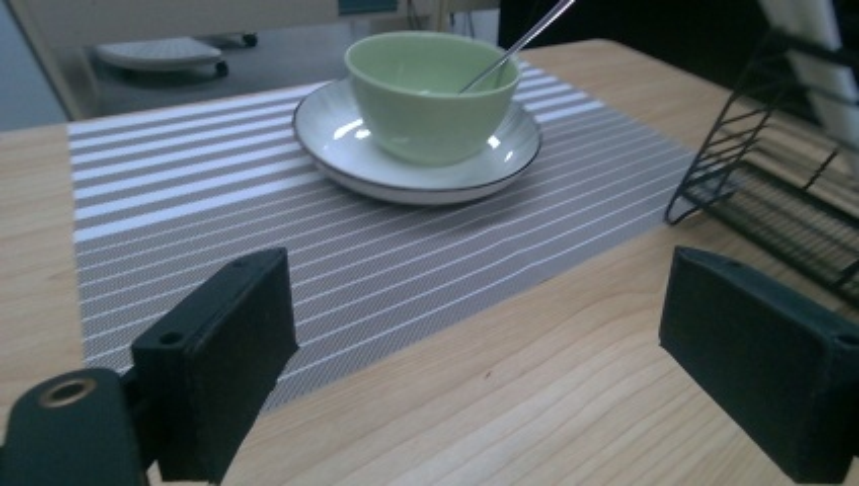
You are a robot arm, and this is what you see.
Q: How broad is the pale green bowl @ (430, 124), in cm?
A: approx. 10 cm
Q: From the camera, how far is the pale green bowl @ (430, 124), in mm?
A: approx. 274 mm
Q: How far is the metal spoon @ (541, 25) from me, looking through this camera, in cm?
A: approx. 31 cm
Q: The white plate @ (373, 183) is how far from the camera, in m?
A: approx. 0.26 m
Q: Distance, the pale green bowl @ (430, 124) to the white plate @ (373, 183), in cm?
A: approx. 5 cm
